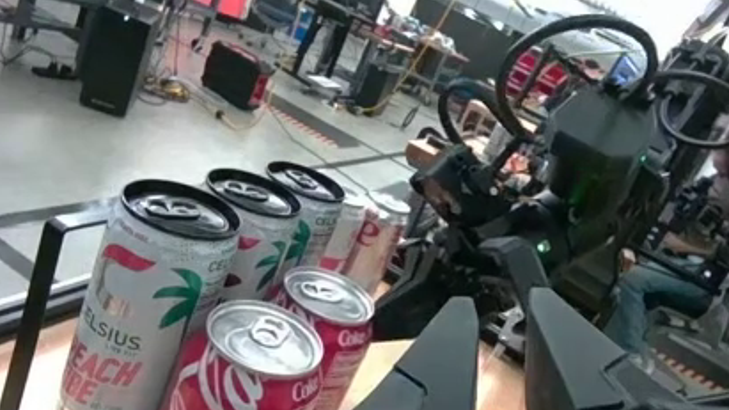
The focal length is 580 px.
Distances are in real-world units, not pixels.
Question: So how far is the spot at pixel (x=4, y=91) from the spot at pixel (x=176, y=123)?
Answer: 0.93 m

Question: So how far is the spot at pixel (x=38, y=146) from the spot at pixel (x=385, y=68)?
Answer: 3.23 m

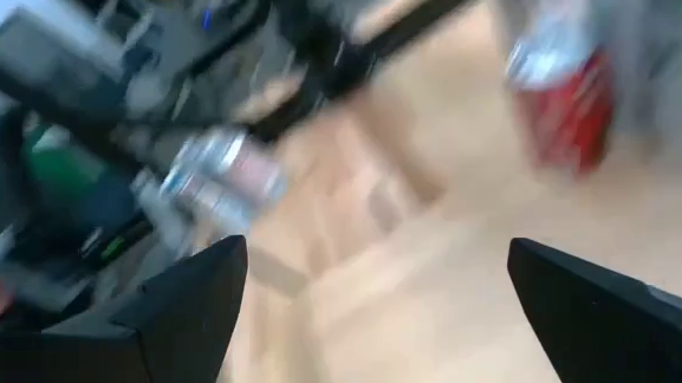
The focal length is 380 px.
Question: So how far is the spot at pixel (x=534, y=237) from the spot at pixel (x=475, y=218)?
Answer: 0.06 m

Question: So how far is the spot at pixel (x=51, y=70) from the spot at pixel (x=335, y=328)?
Answer: 3.21 m

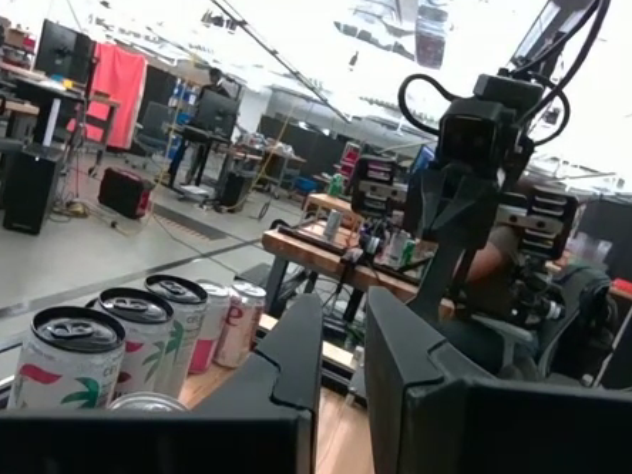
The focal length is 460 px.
Question: So how far is the spot at pixel (x=135, y=259) from the spot at pixel (x=355, y=13)?
Answer: 3.57 m

Question: So how far is the spot at pixel (x=161, y=248) from the spot at pixel (x=553, y=319)?
Answer: 3.23 m

